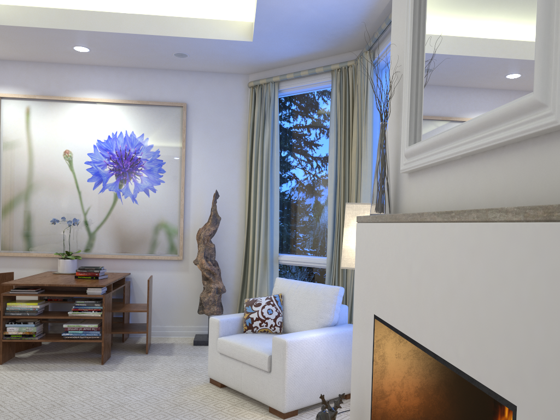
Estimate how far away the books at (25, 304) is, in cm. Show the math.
Edges: (6, 305), (47, 304)
Real size ≈ 31.1 cm
Apparent size = √((47 - 6)² + (305 - 304)²) = 41 px
Focal length ≈ 480 px
Depth = focal length · real size / apparent size = 480 · 31.1 / 41 = 364.1 cm
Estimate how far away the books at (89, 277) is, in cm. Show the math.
Edges: (74, 277), (108, 276)
Real size ≈ 27.4 cm
Apparent size = √((108 - 74)² + (277 - 276)²) = 34 px
Depth = focal length · real size / apparent size = 480 · 27.4 / 34 = 386.8 cm
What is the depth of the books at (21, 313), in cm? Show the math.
Edges: (4, 313), (42, 312)
Real size ≈ 28.7 cm
Apparent size = √((42 - 4)² + (313 - 312)²) = 38 px
Depth = focal length · real size / apparent size = 480 · 28.7 / 38 = 362.5 cm
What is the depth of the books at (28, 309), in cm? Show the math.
Edges: (5, 309), (43, 308)
Real size ≈ 28.5 cm
Apparent size = √((43 - 5)² + (309 - 308)²) = 38 px
Depth = focal length · real size / apparent size = 480 · 28.5 / 38 = 360.0 cm
